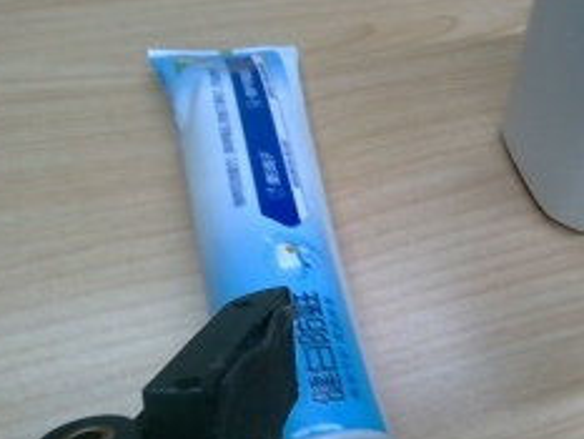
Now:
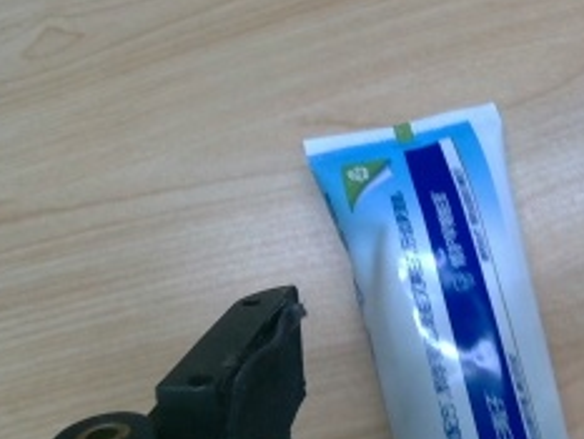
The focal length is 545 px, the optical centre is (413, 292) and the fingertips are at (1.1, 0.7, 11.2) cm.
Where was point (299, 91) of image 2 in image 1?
[151, 34]
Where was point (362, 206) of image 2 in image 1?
[185, 74]
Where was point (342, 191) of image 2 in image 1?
[171, 68]
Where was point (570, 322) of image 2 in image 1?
[341, 166]
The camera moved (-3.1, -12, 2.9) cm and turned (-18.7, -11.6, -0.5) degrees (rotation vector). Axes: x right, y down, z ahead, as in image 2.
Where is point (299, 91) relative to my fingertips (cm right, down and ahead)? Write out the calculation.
Match in image 1: (151, 34)
Lens distortion: small
Without the rotation = (151, 34) rotated by (18.7, 11.6, 0.5) degrees = (235, -200)
Parallax in y = -200 - 91 = -291 px
Pixels from centre = -200 - 292 = -492 px
Depth = (focal length * move down - pixels from centre * move ahead) / parallax = (545 * (-12) - (-492) * 2.9) / (-291) = (-6540 - (-1426.8)) / (-291) = -5113.2 / (-291) = 17.6 cm
Right of the camera = (x - centre x) * depth / focal length = (299 - 413) * 17.6 / 545 = -3.7 cm
Down from the camera = (y - centre y) * depth / focal length = (91 - 292) * 17.6 / 545 = -6.5 cm
Offset = (right, down, depth) - fingertips = (-3.7, -6.5, 17.6) - (1.1, 0.7, 11.2) = (-4.8, -7.2, 6.4) cm
Between the fingers? no
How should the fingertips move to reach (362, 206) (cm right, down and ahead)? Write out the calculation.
Match in image 1: (185, 74)
Lens distortion: small
Without the rotation = (185, 74) rotated by (18.7, 11.6, 0.5) degrees = (277, -149)
Parallax in y = -149 - 206 = -355 px
Pixels from centre = -149 - 292 = -441 px
Depth = (focal length * move down - pixels from centre * move ahead) / parallax = (545 * (-12) - (-441) * 2.9) / (-355) = (-6540 - (-1278.9)) / (-355) = -5261.1 / (-355) = 14.8 cm
Right of the camera = (x - centre x) * depth / focal length = (362 - 413) * 14.8 / 545 = -1.4 cm
Down from the camera = (y - centre y) * depth / focal length = (206 - 292) * 14.8 / 545 = -2.3 cm
Offset = (right, down, depth) - fingertips = (-1.4, -2.3, 14.8) - (1.1, 0.7, 11.2) = (-2.5, -3.0, 3.6) cm
Between the fingers? no
